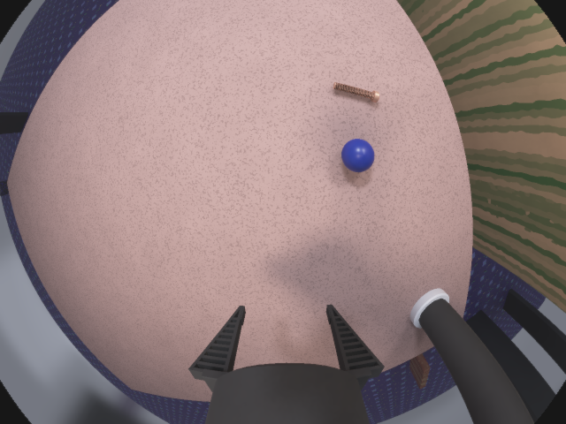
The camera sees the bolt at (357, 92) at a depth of 208 mm.
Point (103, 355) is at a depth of 416 mm.
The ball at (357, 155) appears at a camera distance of 204 mm.
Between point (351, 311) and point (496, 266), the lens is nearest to point (351, 311).
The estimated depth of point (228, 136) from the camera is 236 mm.
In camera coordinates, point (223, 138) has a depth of 237 mm.
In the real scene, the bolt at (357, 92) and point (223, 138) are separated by 176 mm, point to point.
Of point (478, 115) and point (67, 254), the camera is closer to point (67, 254).
